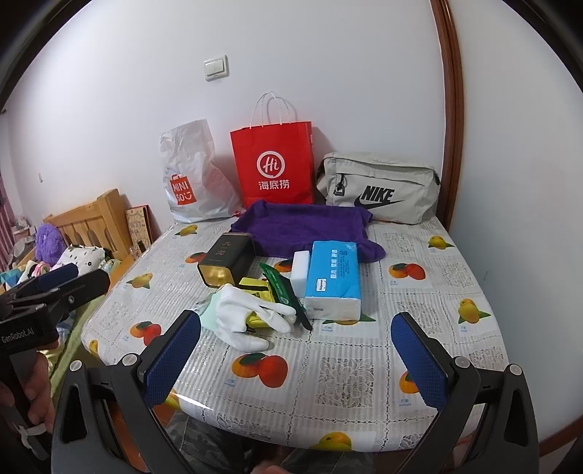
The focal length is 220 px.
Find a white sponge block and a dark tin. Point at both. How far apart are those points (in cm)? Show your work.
White sponge block: at (301, 272), depth ~ 39.3 cm
Dark tin: at (228, 264), depth ~ 40.7 cm
Offset across the image ~ 13.6 cm
Depth offset = 40.7 - 39.3 = 1.4 cm
Total distance = sqrt(offset across the image**2 + depth offset**2) = sqrt(13.6**2 + 1.4**2) = 13.7 cm
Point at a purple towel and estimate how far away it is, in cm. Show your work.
Position in the image: (306, 224)
Edges: (230, 226), (367, 235)
Size in pixels = sqrt((367 - 230)**2 + (235 - 226)**2) = 137 px
True size ~ 35.3 cm
Depth = focal length * true size / size in pixels = 220 * 35.3 / 137 = 56.7 cm
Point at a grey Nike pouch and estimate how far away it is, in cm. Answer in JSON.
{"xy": [379, 191], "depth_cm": 58.2}
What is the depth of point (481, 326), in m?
0.286
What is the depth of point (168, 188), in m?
0.641
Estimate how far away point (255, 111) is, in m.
0.648
